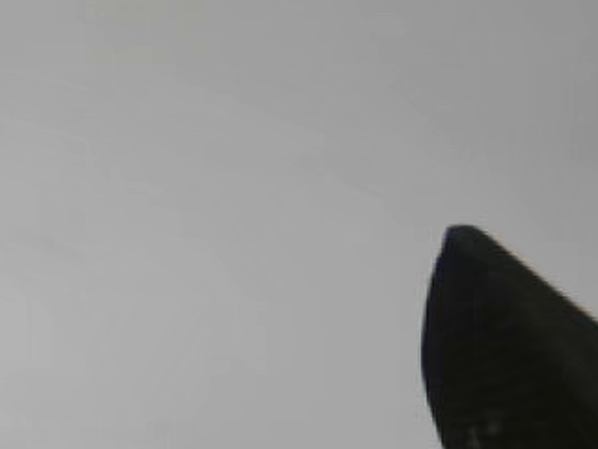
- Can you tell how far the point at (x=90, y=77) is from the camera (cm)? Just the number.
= 40.8
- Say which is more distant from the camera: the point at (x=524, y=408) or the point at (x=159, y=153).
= point at (x=159, y=153)
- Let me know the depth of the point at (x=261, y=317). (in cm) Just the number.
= 35.8
